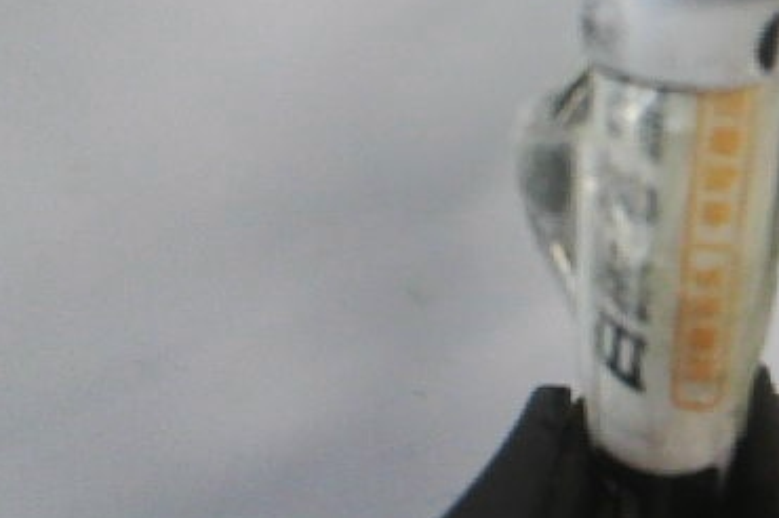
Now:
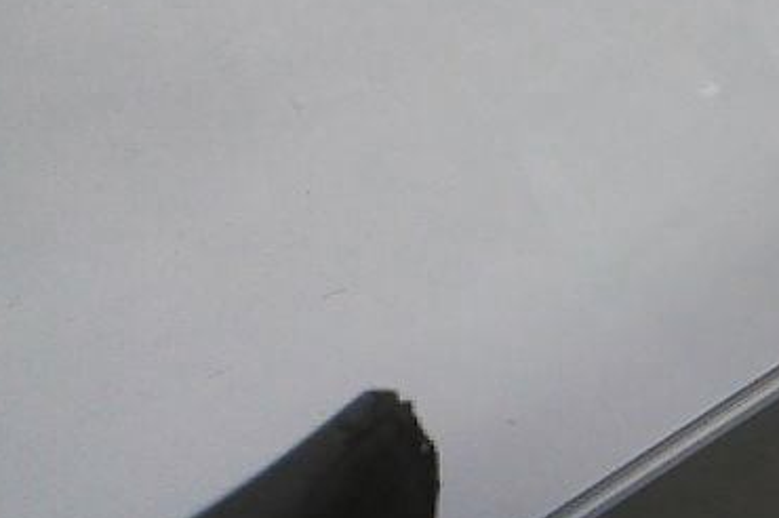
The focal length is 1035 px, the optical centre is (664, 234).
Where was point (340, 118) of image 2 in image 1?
[443, 308]
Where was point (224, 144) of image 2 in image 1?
[276, 355]
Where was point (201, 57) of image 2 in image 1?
[241, 253]
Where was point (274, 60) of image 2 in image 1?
[351, 245]
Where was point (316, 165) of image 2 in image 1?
[407, 366]
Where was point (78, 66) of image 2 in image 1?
[53, 280]
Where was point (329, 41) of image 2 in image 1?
[433, 213]
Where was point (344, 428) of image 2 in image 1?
on the gripper
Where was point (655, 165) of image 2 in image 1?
out of view
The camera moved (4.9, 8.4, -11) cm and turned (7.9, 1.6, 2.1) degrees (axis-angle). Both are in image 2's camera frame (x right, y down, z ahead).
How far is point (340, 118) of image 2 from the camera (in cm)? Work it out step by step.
Same point in image 1: (443, 308)
Lens distortion: small
With the camera's turn undone = (443, 308) rotated by (-7.9, -1.6, -2.1) degrees = (413, 464)
Disparity in y = 464 - 118 = 346 px
Pixels from centre = 464 - 234 = 230 px
Depth = (focal length * move down - pixels from centre * move ahead) / disparity = (1035 * 8.4 - 230 * (-11)) / 346 = (8694 - (-2530)) / 346 = 11224 / 346 = 32.4 cm
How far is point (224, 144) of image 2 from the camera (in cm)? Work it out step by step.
Same point in image 1: (276, 355)
Lens distortion: small
With the camera's turn undone = (276, 355) rotated by (-7.9, -1.6, -2.1) degrees = (239, 521)
Disparity in y = 521 - 144 = 377 px
Pixels from centre = 521 - 234 = 287 px
Depth = (focal length * move down - pixels from centre * move ahead) / disparity = (1035 * 8.4 - 287 * (-11)) / 377 = (8694 - (-3157)) / 377 = 11851 / 377 = 31.4 cm
